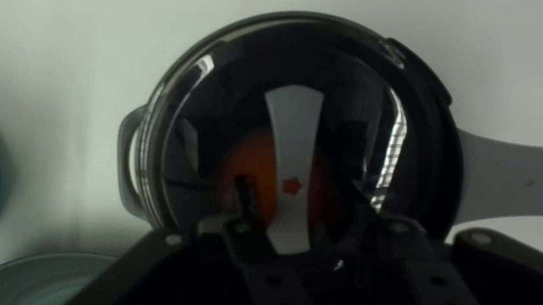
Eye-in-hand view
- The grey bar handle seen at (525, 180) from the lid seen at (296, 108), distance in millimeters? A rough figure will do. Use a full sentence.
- The lid seen at (296, 108) lies at a distance from the grey bar handle seen at (525, 180) of about 87 mm.
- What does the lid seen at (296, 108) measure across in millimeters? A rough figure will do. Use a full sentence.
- Edge to edge, the lid seen at (296, 108) spans 69 mm.
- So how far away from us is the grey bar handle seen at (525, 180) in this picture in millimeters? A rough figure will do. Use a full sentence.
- The distance from the camera to the grey bar handle seen at (525, 180) is 168 mm.
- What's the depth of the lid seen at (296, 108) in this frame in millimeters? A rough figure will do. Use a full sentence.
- The range from the camera to the lid seen at (296, 108) is 157 mm.
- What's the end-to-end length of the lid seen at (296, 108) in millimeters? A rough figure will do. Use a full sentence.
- The span of the lid seen at (296, 108) along its longest direction is 103 mm.
